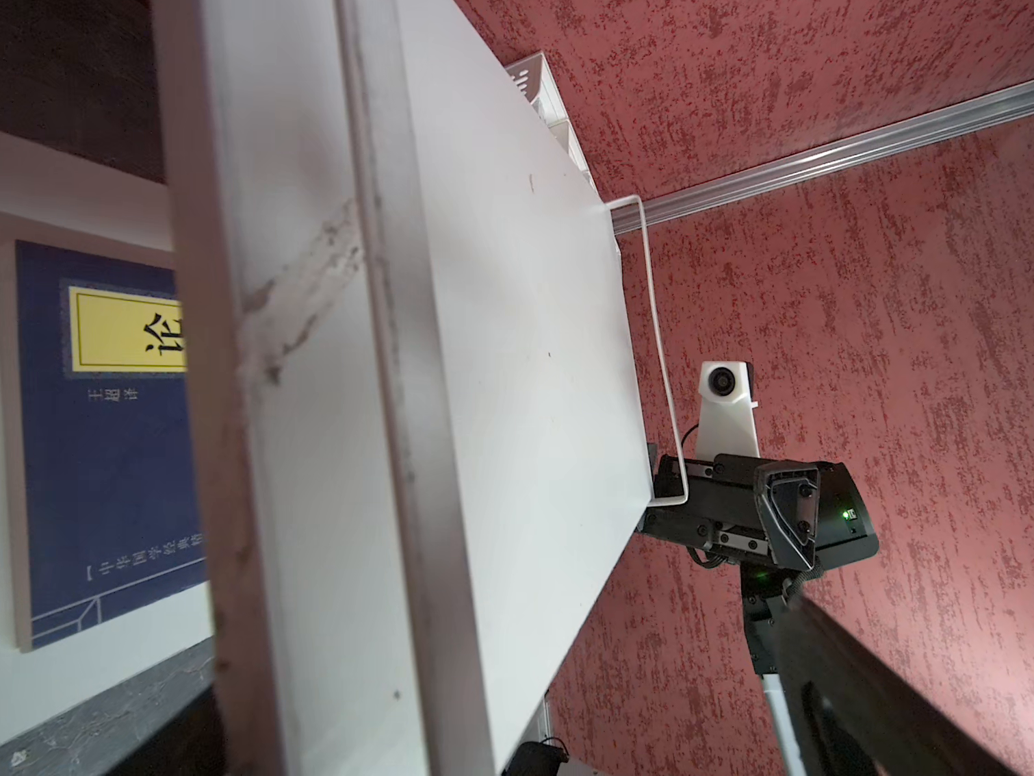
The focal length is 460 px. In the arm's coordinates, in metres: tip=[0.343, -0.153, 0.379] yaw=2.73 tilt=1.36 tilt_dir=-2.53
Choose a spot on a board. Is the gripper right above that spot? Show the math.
Board: at (514, 353)
Going straight down, the gripper lands at: (44, 634)
Error right in the image ≈ 0.016 m
Error up in the image ≈ 0.074 m
Image right, in the arm's axes = (cos(yaw), sin(yaw)) = (cos(2.73), sin(2.73)) = (-0.916, 0.400)
Image up, in the arm's axes = (-sin(yaw), cos(yaw)) = (-0.400, -0.916)
Move = error right × image right + error up × image up = 0.016 × (-0.916, 0.400) + 0.074 × (-0.400, -0.916) = (-0.044, -0.061) m
New position = tip + move = (0.343, -0.153) + (-0.044, -0.061) = (0.299, -0.214) m
Distance to move = √((-0.044)² + (-0.061)²) = 0.075 m
Lined up (within 0.02 m)? 0.075 ≥ 0.02, so no
